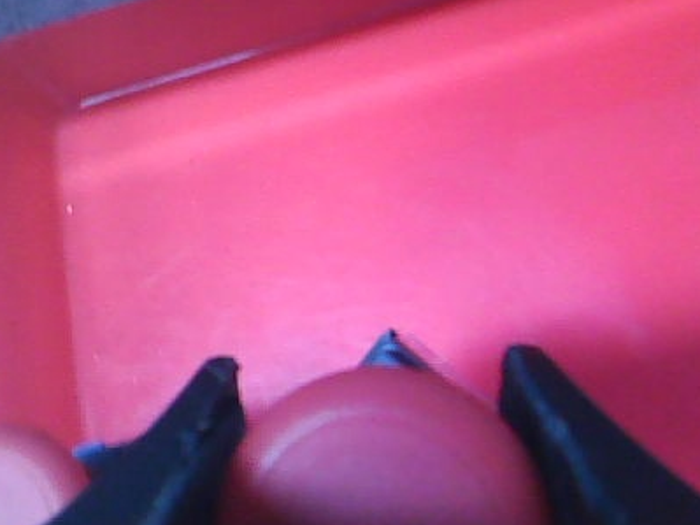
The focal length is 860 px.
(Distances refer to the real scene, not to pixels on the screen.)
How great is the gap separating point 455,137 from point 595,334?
0.063 metres

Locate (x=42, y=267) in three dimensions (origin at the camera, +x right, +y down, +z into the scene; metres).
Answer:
(-0.082, 0.001, 0.236)

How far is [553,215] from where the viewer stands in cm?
22.2

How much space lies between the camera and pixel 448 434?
0.302 ft

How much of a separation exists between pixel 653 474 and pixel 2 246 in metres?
0.188

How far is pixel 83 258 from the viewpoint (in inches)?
9.52

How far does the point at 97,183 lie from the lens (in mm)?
247

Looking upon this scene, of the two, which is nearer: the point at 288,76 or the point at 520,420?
the point at 520,420

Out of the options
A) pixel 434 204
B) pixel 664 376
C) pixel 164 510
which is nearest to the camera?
pixel 164 510

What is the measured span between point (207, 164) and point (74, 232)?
0.137 ft

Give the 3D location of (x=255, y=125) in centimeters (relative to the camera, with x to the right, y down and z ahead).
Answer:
(-2.7, -3.9, 24.3)

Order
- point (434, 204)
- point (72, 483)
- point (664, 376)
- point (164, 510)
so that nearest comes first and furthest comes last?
point (164, 510) < point (72, 483) < point (664, 376) < point (434, 204)

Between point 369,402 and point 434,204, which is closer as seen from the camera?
point 369,402

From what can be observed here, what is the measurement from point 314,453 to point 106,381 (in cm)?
15.2

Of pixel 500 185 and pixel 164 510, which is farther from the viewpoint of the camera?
pixel 500 185

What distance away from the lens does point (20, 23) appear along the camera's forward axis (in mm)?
198

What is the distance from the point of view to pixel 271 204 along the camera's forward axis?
0.237 meters

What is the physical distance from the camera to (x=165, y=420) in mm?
97

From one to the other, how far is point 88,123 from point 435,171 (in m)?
0.103

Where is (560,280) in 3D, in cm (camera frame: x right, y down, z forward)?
(5.3, 0.4, 21.8)

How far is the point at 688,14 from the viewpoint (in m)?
0.228

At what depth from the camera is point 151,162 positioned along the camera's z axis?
0.808 ft

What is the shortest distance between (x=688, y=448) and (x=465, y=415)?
0.424 feet
